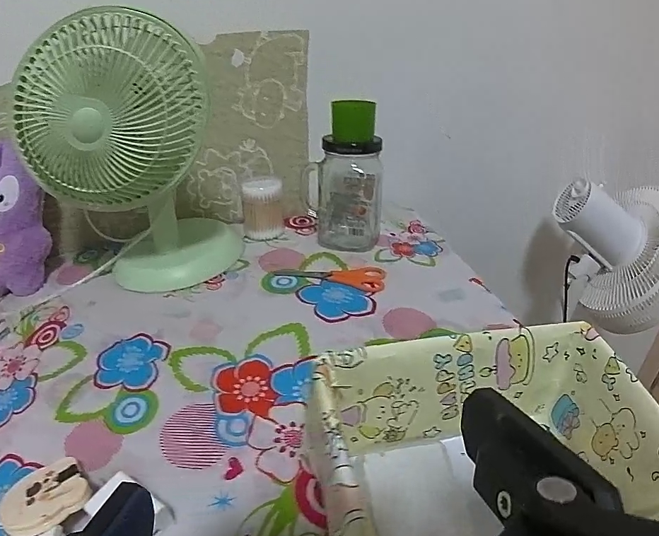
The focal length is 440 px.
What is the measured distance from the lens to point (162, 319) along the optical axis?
42.4 centimetres

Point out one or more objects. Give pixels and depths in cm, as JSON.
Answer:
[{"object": "yellow cartoon-print box", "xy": [595, 392], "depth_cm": 24.4}, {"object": "green desk fan", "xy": [114, 152], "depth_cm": 35.6}, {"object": "purple plush", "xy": [5, 223], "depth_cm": 44.9}, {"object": "round cream lid", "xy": [44, 495], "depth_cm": 21.5}, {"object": "cotton swab jar", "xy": [263, 208], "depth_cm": 56.2}, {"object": "white fan", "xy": [631, 258], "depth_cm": 60.6}]

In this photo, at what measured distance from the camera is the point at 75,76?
12.24 inches

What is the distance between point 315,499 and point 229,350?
171mm

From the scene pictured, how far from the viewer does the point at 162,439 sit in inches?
11.39

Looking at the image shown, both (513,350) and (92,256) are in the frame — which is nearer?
(513,350)

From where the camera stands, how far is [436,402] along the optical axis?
0.830ft

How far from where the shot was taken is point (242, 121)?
58.3 cm

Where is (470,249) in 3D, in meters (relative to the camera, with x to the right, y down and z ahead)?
(0.258, -0.040, 0.776)

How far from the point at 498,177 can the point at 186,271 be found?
54.0 cm

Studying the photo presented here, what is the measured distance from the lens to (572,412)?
0.864ft

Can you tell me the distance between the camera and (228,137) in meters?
0.588

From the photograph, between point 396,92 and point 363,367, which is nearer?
point 363,367

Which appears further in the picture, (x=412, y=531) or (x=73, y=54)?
(x=73, y=54)

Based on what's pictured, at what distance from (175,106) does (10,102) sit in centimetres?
18.2

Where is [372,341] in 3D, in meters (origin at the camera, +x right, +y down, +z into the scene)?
(0.040, 0.067, 0.392)

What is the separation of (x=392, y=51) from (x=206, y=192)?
34.0 cm

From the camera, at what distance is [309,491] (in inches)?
10.05
